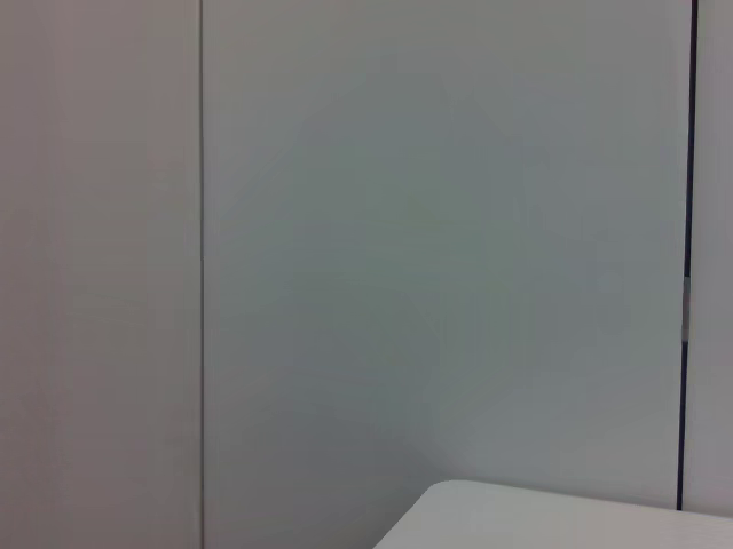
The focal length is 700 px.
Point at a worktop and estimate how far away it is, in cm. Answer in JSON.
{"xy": [550, 520], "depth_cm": 50.4}
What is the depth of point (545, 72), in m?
0.52
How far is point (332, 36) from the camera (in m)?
0.57
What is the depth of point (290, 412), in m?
0.62
